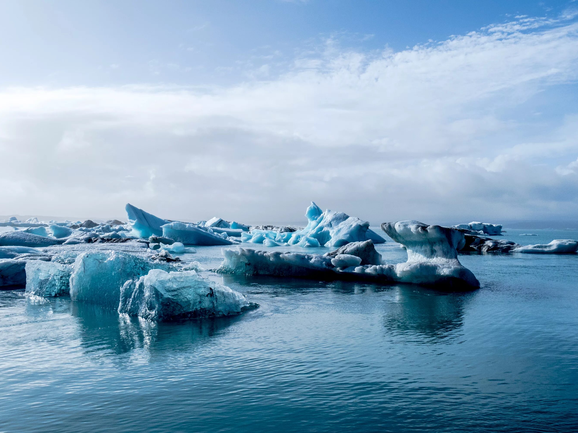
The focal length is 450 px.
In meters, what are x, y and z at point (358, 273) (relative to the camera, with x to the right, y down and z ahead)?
(1.93, 1.59, 12.45)

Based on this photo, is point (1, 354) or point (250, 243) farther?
point (250, 243)

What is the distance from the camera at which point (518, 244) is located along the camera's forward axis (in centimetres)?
2719

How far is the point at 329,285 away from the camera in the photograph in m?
11.7

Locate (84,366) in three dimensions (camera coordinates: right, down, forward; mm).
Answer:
(-2178, 1597, 4784)

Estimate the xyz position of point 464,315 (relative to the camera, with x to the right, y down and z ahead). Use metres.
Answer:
(3.04, 1.72, 7.78)

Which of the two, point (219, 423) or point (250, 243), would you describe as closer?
point (219, 423)

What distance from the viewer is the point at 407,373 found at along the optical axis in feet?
15.2

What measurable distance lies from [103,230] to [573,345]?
33306 mm

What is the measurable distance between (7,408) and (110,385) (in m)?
0.82

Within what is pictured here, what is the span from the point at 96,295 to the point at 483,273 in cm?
1171

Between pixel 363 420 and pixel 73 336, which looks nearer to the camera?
pixel 363 420

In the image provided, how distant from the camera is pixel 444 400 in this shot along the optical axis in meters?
3.94

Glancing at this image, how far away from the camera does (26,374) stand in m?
4.53

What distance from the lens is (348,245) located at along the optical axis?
48.2 feet

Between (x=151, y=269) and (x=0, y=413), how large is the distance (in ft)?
15.1

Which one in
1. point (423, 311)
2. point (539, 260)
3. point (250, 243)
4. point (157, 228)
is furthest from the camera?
point (250, 243)

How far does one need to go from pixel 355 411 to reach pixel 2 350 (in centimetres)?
429

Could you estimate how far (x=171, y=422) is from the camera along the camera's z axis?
3495mm

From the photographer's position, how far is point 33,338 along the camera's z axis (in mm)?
5932

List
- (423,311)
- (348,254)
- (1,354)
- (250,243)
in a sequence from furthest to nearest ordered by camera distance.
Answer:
(250,243), (348,254), (423,311), (1,354)

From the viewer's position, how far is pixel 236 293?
26.7 feet

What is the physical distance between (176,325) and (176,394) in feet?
9.14
